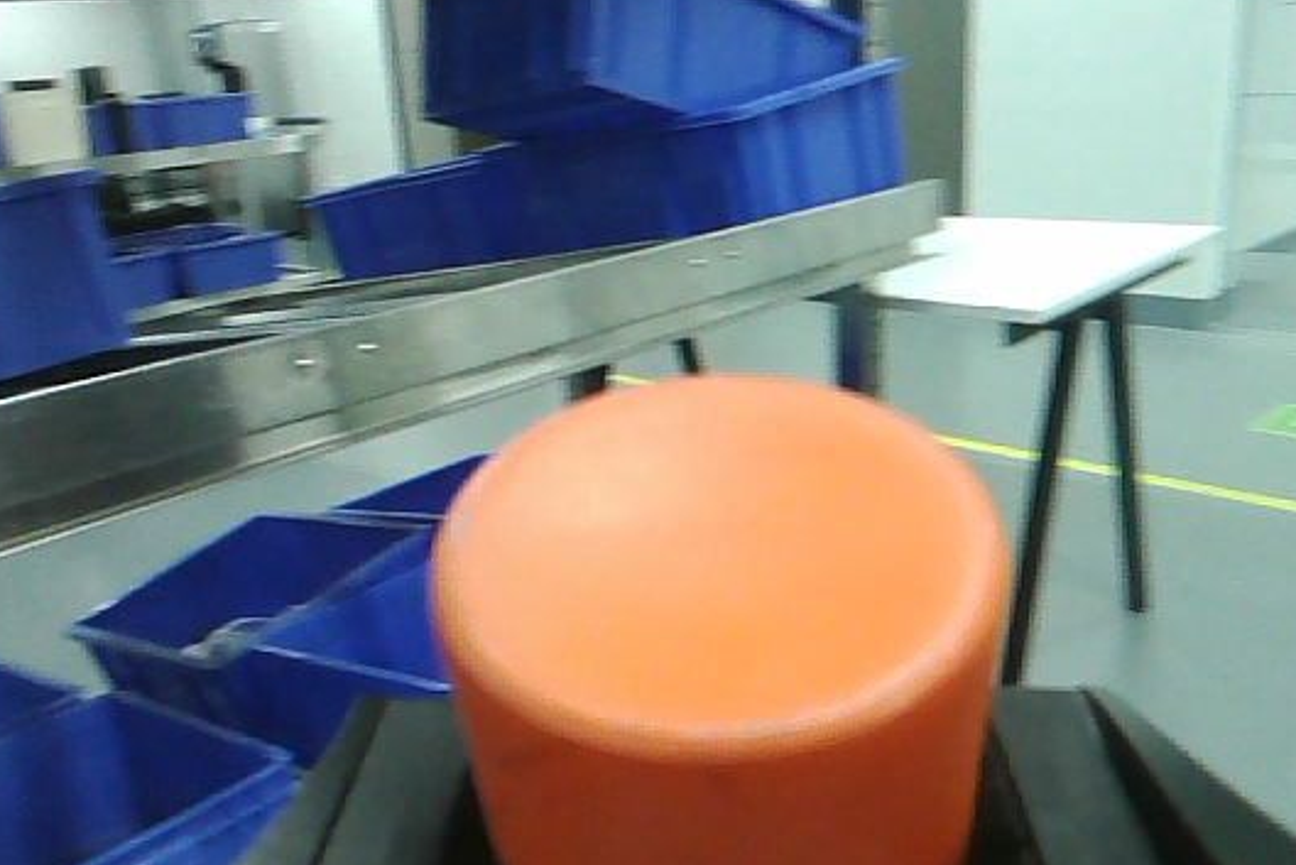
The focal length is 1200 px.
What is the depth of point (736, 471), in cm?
9.2
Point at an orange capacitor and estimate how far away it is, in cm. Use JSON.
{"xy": [723, 679], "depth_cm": 7.6}
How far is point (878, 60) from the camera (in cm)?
135.1
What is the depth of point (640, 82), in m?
1.150
